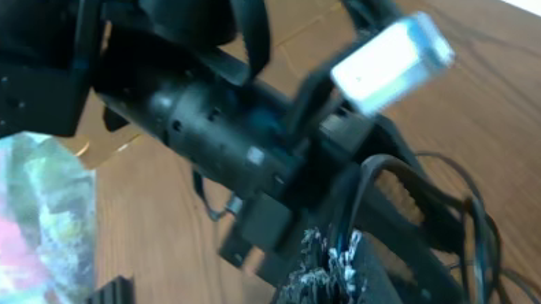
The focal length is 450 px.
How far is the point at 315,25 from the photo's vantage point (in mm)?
928

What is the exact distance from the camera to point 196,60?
0.225 meters

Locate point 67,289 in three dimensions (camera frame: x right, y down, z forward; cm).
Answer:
(-48.5, 33.0, 117.3)

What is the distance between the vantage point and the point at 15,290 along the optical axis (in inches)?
44.48

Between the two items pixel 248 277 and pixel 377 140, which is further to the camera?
pixel 248 277

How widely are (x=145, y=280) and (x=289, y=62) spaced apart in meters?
0.467

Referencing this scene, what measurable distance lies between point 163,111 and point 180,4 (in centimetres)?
5.4

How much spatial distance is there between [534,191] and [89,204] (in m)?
0.910

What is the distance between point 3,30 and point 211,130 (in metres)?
0.095

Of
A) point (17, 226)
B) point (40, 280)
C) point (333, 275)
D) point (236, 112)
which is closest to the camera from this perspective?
point (333, 275)

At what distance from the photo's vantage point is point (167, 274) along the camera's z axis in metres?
0.673

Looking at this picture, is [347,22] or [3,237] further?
[3,237]

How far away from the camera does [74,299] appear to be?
3.923ft

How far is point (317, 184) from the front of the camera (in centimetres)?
19.5

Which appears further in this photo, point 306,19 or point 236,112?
point 306,19

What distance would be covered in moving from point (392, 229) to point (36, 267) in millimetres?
1113

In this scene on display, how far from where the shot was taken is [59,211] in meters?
1.044

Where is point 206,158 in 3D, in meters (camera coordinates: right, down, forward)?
(-0.030, 0.002, 0.221)

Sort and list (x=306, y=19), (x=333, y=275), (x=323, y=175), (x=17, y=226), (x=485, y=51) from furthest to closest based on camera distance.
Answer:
1. (x=17, y=226)
2. (x=306, y=19)
3. (x=485, y=51)
4. (x=323, y=175)
5. (x=333, y=275)

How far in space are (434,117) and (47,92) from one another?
51.6 centimetres

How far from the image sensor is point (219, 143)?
214 millimetres

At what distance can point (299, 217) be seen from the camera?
7.67 inches

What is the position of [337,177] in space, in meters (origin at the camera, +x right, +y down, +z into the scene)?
(0.029, 0.011, 0.191)
